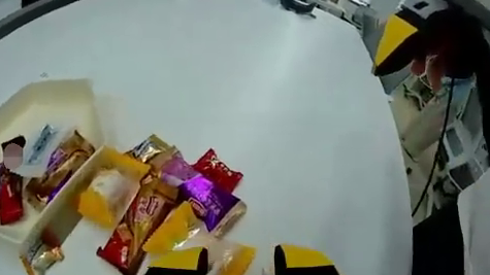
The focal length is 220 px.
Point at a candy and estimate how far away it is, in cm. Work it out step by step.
Location: (210, 167)
Edge pixels: (201, 157), (236, 186)
Span in the image = √((236 − 201)² + (186 − 157)²) = 45 px
True span ≈ 4.3 cm
Distance = focal length × true span ÷ span in the image = 220 × 4.3 ÷ 45 = 21.0 cm
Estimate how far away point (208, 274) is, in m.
0.086
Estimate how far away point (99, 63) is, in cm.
28.0
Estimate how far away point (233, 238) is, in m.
0.167
